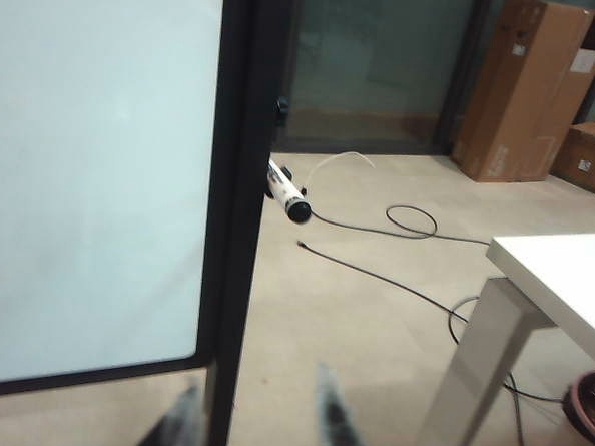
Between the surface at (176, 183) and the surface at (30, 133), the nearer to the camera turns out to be the surface at (30, 133).
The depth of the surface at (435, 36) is 102.8 inches.
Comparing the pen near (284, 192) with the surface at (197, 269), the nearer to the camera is the pen near (284, 192).
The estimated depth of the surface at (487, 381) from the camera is 19.7 inches.
